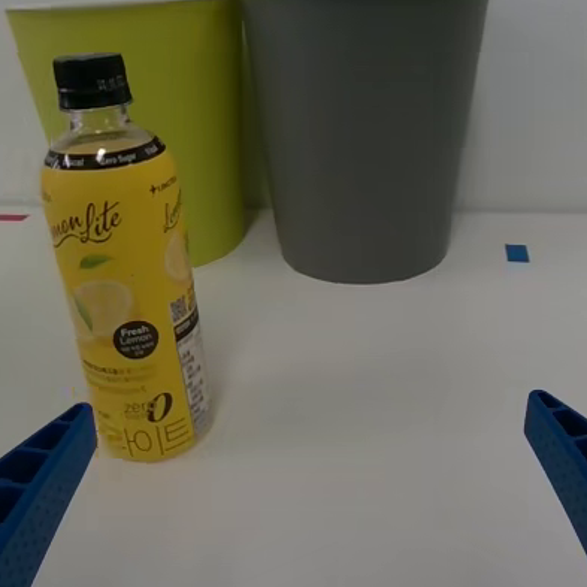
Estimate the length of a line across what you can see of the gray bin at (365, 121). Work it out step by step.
True size ≈ 16.2 cm
Edge pixels: (263, 138), (464, 132)
Size in the image = √((464 − 263)² + (138 − 132)²) = 201 px
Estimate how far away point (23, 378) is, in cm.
39.2
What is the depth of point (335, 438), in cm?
32.3
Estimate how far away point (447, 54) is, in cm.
41.1
